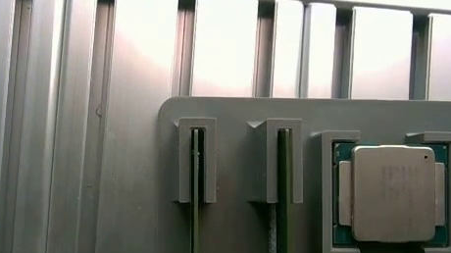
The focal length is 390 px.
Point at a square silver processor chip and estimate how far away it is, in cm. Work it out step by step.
Pixel: (392, 176)
Edges: (393, 146), (393, 242)
Size in the image = 242 - 146 = 96 px
Actual size ~ 4.3 cm
Depth = focal length * actual size / size in the image = 390 * 4.3 / 96 = 17.5 cm
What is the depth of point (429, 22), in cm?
19.5
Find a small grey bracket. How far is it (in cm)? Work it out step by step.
Pixel: (266, 131)
Edges: (276, 118), (278, 200)
Size in the image = sqrt((278 - 276)**2 + (200 - 118)**2) = 82 px
Actual size ~ 3.4 cm
Depth = focal length * actual size / size in the image = 390 * 3.4 / 82 = 16.2 cm
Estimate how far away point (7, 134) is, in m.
0.186
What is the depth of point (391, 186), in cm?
17.0
